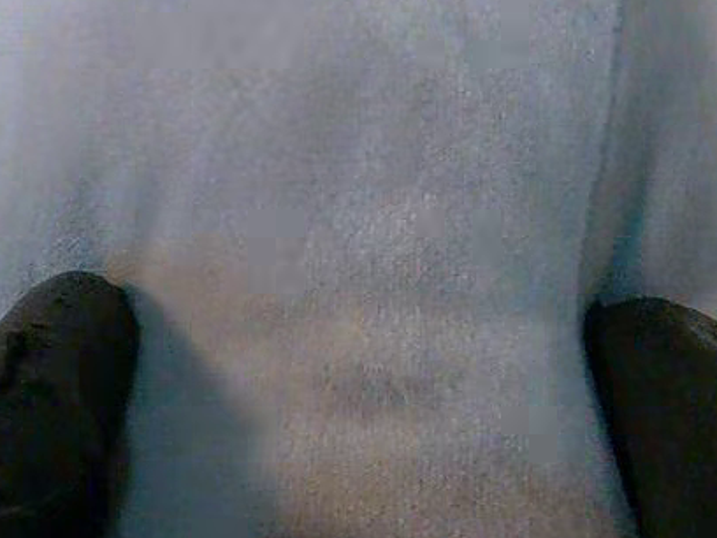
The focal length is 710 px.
The camera depth at the point at [296, 261] is 9 cm.
The range from the camera to the point at [429, 428] is 8 cm.
The image puts the point at [81, 203] at a depth of 10 cm.
